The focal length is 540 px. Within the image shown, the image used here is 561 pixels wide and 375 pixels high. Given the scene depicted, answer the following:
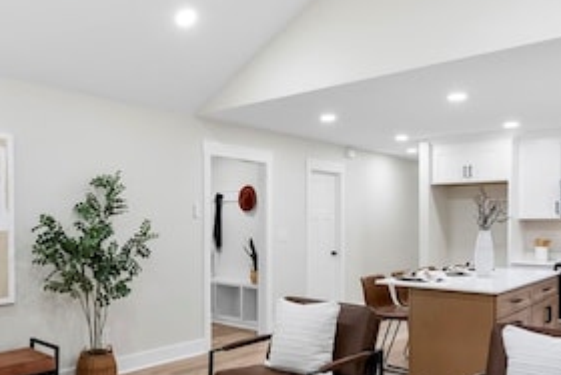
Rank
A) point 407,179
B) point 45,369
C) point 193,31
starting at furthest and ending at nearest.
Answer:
point 407,179 → point 193,31 → point 45,369

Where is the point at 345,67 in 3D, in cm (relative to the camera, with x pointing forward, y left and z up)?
(415, -47, 87)

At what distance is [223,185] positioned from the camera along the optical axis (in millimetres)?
7122

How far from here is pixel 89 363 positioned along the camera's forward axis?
13.4 ft

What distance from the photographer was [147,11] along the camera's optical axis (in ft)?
12.9

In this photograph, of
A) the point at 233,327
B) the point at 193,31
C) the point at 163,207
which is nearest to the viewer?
the point at 193,31

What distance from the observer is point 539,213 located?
604 centimetres

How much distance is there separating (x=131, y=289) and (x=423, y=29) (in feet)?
9.89

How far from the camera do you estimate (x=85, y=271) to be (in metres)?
4.19

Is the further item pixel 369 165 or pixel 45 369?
pixel 369 165

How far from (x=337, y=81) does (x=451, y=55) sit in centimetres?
89

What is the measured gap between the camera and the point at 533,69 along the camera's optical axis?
3.79 meters

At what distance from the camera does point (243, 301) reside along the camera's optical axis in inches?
266

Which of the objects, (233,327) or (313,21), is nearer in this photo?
(313,21)

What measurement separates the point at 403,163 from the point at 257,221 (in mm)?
3154

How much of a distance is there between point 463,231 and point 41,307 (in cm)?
558

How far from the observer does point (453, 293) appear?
388 cm

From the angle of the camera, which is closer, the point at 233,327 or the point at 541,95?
the point at 541,95

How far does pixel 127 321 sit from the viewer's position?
15.4 feet

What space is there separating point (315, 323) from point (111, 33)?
2562 mm

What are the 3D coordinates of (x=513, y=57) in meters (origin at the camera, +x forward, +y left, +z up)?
(3.52, -1.43, 0.79)

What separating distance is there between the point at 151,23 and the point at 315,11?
50.7 inches

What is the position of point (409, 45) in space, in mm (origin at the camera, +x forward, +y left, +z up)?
(3789, -855, 935)
